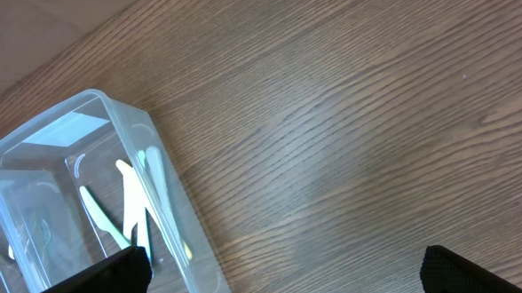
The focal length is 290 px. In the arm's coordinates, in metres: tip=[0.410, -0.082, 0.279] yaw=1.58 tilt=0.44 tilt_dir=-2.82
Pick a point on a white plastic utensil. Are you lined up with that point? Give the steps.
White plastic utensil: at (101, 220)
Where the gripper would land: (314, 177)
Gap right in the image ≈ -0.314 m
Gap up in the image ≈ -0.071 m
Image right, in the arm's axes = (cos(yaw), sin(yaw)) = (cos(1.58), sin(1.58)) = (-0.009, 1.000)
Image up, in the arm's axes = (-sin(yaw), cos(yaw)) = (-1.000, -0.009)
Move = gap right × image right + gap up × image up = -0.314 × (-0.009, 1.000) + (-0.071) × (-1.000, -0.009) = (0.074, -0.313) m
New position = tip + move = (0.410, -0.082) + (0.074, -0.313) = (0.484, -0.395) m
Distance to move = √(0.074² + (-0.313)²) = 0.322 m
Lined up (within 0.02 m)? 0.322 ≥ 0.02, so no
